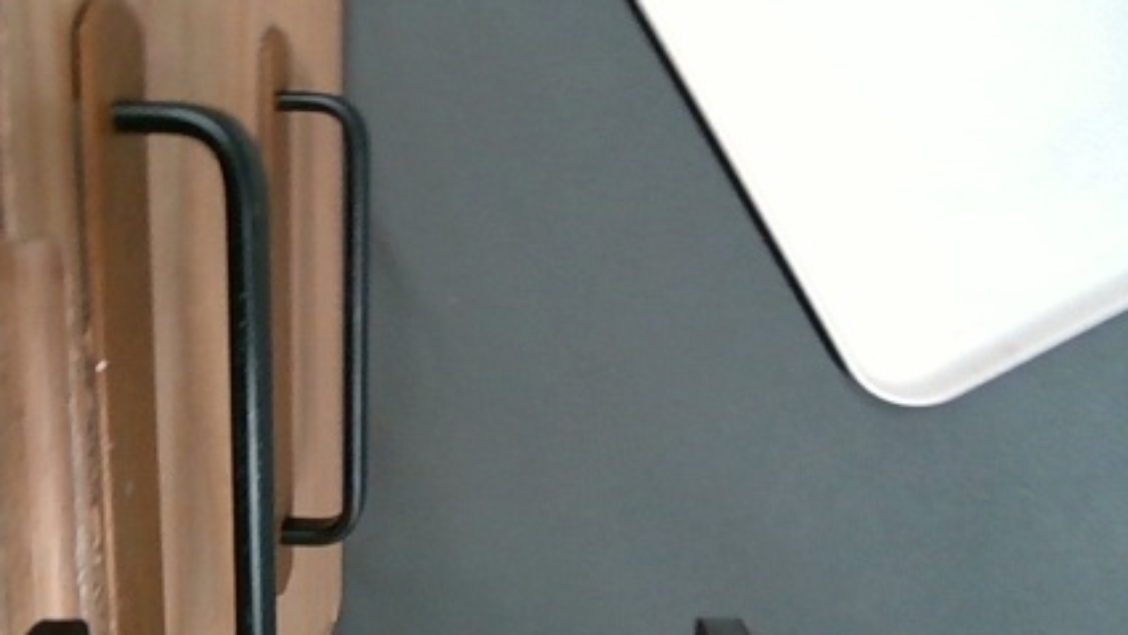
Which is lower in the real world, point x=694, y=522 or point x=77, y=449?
point x=694, y=522

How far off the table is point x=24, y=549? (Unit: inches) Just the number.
12.5

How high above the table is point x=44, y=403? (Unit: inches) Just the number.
12.1

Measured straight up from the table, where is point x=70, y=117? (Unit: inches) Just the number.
11.5

